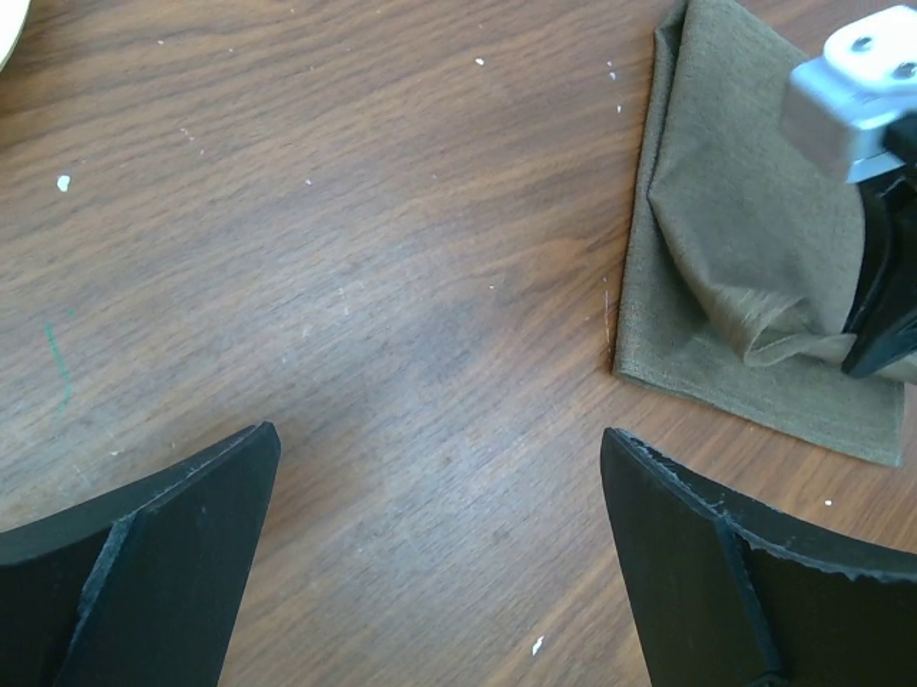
- What is the distance between the camera and the cloth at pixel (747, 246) in m?
- About 0.319m.
- Could you tell me how far to the left or right the cloth is from the fingers in m?
- 0.170m right.
